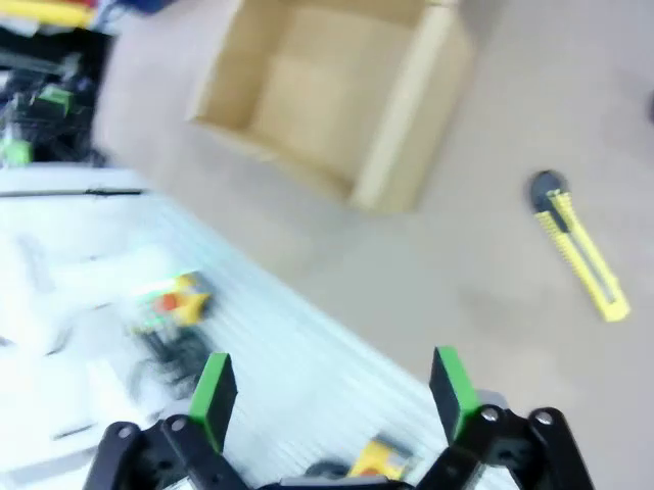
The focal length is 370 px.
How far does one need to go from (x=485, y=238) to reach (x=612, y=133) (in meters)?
0.156

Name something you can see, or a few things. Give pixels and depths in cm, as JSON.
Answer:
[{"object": "knife", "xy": [581, 246], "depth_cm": 26.7}, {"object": "box", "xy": [327, 86], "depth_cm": 38.0}]

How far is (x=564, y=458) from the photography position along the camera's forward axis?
0.243 ft

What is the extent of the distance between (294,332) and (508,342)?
39.2 centimetres

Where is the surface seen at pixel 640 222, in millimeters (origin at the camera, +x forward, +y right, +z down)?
(235, 269, -26)

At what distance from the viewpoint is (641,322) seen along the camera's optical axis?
9.45 inches

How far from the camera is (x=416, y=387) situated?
1.687ft

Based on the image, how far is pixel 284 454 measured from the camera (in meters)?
0.688

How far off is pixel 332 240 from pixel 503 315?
0.197 meters

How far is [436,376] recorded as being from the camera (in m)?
0.128

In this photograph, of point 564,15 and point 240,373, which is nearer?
point 564,15

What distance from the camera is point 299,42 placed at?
1.287 ft

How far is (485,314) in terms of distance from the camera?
324 mm

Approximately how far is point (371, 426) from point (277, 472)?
0.303 metres

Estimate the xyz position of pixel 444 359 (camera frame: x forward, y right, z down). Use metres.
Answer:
(0.123, 0.041, 0.038)

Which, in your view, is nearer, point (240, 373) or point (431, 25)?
point (431, 25)

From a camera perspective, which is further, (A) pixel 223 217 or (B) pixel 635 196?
(A) pixel 223 217

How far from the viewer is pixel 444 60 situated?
0.814 feet
